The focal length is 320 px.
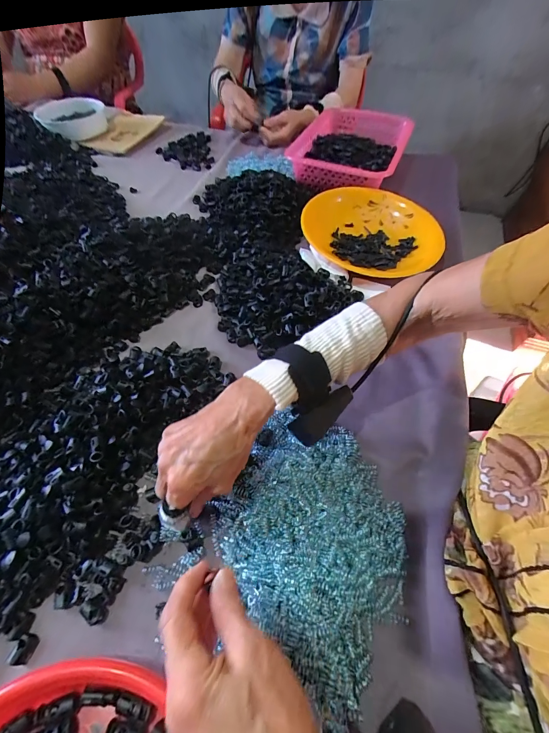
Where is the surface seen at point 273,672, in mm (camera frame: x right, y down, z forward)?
(-1, 174, 178)

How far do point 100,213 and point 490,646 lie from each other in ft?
2.643

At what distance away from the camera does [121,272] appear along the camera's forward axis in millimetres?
465

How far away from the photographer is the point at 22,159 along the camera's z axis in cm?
72.5

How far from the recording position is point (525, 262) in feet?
0.707

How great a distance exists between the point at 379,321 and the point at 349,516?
19.1cm

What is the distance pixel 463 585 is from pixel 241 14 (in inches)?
50.06

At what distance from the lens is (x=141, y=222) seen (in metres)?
0.538

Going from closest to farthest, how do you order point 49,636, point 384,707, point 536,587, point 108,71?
point 536,587, point 384,707, point 49,636, point 108,71

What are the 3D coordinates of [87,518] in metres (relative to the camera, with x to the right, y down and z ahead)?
(-0.180, 0.147, 0.306)

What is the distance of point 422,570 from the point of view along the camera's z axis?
0.967ft

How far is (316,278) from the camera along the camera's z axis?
48.5 centimetres

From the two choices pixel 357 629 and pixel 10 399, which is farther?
pixel 10 399

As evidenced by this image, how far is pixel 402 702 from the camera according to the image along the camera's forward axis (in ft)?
0.814

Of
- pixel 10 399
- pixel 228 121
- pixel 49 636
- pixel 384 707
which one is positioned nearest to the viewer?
pixel 384 707

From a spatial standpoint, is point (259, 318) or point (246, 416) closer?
point (246, 416)

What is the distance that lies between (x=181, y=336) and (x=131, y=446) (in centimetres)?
17.3

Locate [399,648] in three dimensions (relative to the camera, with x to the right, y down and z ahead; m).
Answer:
(0.107, 0.241, 0.267)

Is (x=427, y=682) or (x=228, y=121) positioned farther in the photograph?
(x=228, y=121)

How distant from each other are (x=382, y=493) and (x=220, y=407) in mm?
200

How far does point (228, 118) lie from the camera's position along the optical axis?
804 millimetres

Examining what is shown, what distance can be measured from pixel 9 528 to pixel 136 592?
13.2 cm

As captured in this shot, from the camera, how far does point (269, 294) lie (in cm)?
48.5
